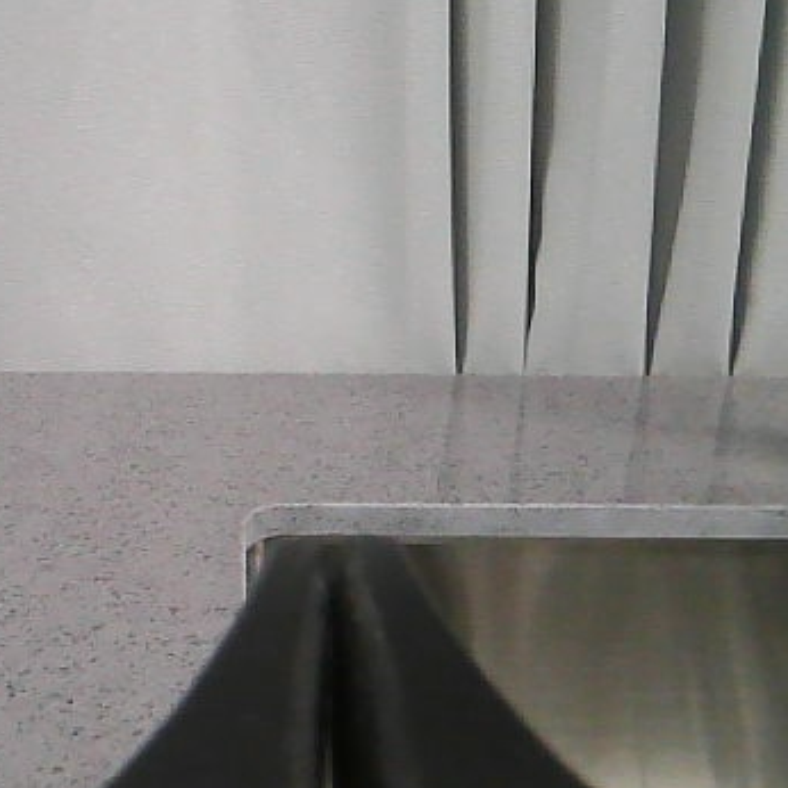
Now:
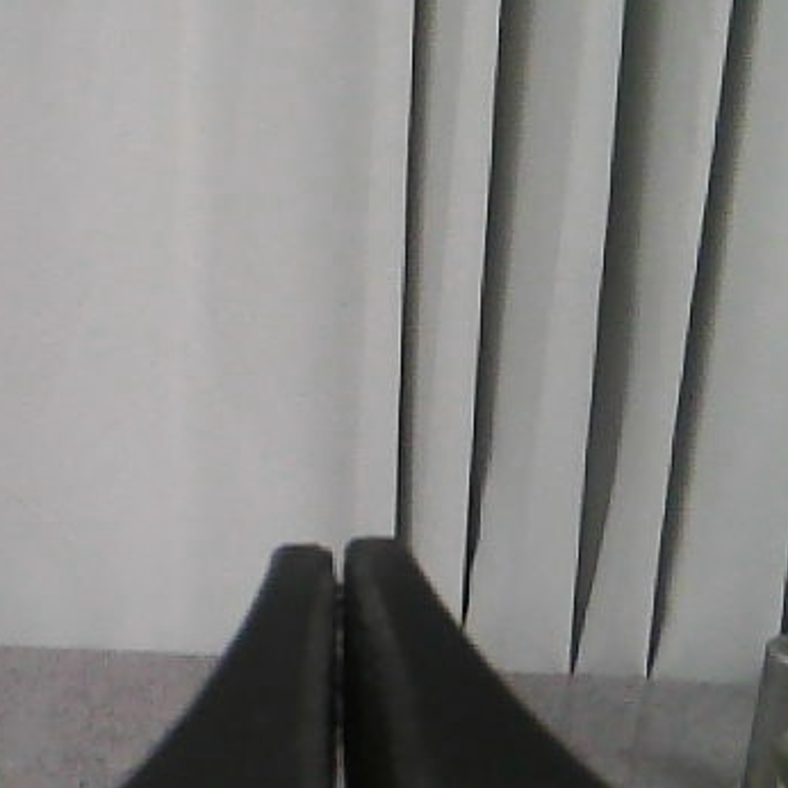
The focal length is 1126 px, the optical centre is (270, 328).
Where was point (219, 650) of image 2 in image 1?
[270, 368]
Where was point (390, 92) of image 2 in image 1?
out of view
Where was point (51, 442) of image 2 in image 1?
[77, 148]
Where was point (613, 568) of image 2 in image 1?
[690, 257]
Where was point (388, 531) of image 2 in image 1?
[444, 230]
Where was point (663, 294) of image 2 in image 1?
out of view
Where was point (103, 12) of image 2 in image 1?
out of view
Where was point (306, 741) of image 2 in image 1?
on the gripper
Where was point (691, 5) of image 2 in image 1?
out of view
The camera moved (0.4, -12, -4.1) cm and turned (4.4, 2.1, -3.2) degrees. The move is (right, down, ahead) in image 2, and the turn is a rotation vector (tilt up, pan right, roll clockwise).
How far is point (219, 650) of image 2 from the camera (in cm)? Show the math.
Match in image 1: (270, 368)
Lens distortion: small
Corrected for the turn = (270, 368) rotated by (-4.4, -2.1, 3.2) degrees = (224, 454)
Disparity in y = 454 - 650 = -196 px
Pixels from centre = 454 - 328 = 126 px
Depth = (focal length * move down - pixels from centre * move ahead) / disparity = (1126 * (-12) - 126 * (-4.1)) / (-196) = (-13512 - (-516.6)) / (-196) = -12995.4 / (-196) = 66.3 cm
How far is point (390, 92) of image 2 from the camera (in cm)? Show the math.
Match in image 1: out of view, so can't triangulate
Depth ≈ 60.8 cm
